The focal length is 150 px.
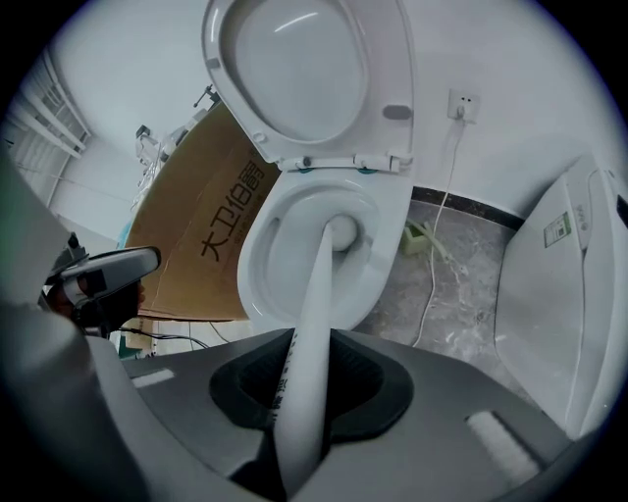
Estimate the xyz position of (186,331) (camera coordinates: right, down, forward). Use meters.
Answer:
(-1.156, 0.716, 1.016)

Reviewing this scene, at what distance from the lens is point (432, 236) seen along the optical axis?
17.06 inches

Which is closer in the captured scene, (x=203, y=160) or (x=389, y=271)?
(x=389, y=271)

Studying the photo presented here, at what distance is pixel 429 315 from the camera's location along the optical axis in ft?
1.485

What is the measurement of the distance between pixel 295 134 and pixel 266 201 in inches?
7.85

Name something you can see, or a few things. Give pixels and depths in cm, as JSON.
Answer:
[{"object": "handle", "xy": [312, 315], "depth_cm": 9.8}, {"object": "bowl", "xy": [258, 264], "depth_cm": 38.1}]

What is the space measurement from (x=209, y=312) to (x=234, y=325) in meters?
0.439

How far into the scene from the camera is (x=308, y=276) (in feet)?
1.483

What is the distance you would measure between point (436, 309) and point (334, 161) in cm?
60.9

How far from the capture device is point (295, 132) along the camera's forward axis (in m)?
0.266

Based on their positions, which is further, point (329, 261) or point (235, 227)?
point (235, 227)

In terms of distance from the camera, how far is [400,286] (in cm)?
53.2

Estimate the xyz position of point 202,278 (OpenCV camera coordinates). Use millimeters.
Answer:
(-352, 81, 404)

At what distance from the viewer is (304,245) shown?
1.565 feet

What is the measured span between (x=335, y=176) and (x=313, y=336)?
0.345 meters

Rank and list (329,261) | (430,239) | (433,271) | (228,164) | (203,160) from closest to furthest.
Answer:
(329,261)
(203,160)
(228,164)
(430,239)
(433,271)

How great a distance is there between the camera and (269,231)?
409mm

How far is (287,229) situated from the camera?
0.449 m
